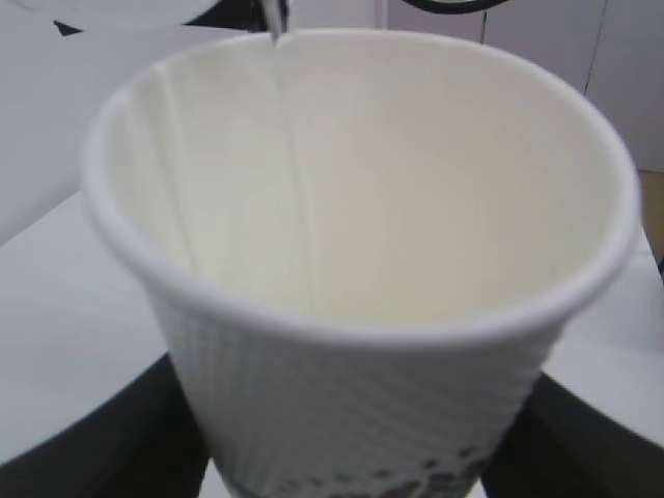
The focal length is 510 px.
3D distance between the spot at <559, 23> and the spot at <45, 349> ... 58.9 inches.
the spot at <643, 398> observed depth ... 12.4 inches.
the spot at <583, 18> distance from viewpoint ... 55.6 inches.
